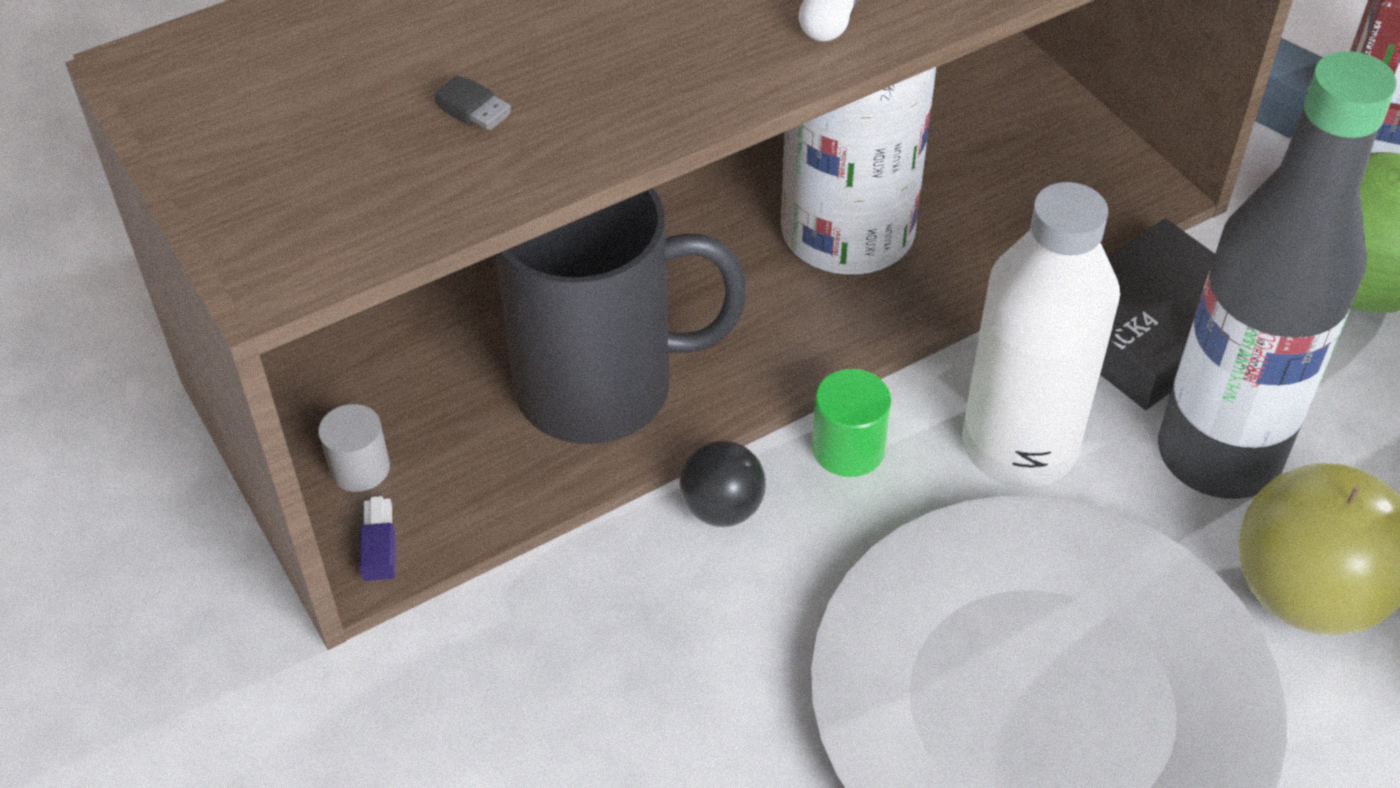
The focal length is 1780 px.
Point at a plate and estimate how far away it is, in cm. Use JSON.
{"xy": [1043, 658], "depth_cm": 77.5}
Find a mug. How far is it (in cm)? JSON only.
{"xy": [603, 322], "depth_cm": 78.0}
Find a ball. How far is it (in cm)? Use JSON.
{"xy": [722, 483], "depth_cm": 79.6}
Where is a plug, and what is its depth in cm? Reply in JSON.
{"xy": [471, 103], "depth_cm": 69.4}
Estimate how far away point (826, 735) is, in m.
0.737
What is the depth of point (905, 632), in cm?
77.9
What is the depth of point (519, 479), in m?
0.832
